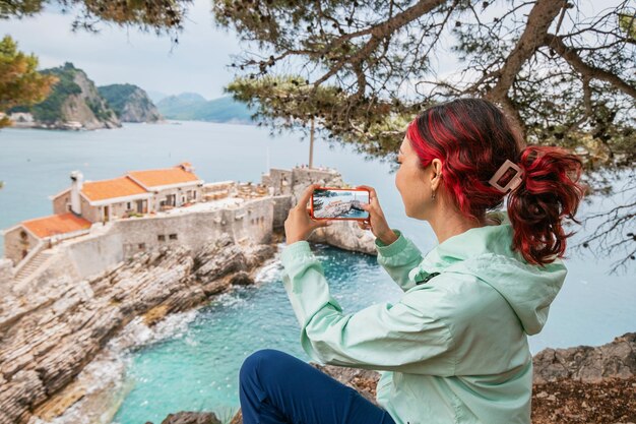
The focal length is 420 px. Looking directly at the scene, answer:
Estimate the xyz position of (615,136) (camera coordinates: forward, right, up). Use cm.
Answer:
(411, 293, 74)

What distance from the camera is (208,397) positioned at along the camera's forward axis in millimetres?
12320

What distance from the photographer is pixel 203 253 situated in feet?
58.0

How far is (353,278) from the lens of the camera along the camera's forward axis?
71.4 feet

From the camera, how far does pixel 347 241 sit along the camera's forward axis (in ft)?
80.5

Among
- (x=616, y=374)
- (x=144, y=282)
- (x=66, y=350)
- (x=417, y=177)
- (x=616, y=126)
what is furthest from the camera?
(x=144, y=282)

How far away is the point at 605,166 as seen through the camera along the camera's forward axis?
4590 millimetres

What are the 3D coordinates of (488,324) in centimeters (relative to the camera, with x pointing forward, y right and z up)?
(83, 34, -22)

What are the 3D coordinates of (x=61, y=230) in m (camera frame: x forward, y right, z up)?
(15.26, -9.39, -0.67)

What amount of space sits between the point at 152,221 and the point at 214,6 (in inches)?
526

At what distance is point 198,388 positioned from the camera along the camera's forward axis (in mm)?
12617

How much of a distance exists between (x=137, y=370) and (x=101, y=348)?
143 centimetres

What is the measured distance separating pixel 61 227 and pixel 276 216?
10.5 m

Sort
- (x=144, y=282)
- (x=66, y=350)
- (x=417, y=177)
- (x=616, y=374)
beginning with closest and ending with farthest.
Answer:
1. (x=417, y=177)
2. (x=616, y=374)
3. (x=66, y=350)
4. (x=144, y=282)

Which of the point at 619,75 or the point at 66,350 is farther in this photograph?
the point at 66,350

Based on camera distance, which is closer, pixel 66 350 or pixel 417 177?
pixel 417 177

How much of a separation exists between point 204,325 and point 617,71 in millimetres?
14896

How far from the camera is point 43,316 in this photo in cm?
1175

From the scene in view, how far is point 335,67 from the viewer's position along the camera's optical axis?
3.70 m

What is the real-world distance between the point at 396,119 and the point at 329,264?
18870 millimetres

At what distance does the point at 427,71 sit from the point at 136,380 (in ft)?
39.3

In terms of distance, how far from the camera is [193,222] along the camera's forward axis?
1747 cm

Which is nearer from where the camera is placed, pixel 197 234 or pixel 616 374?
pixel 616 374
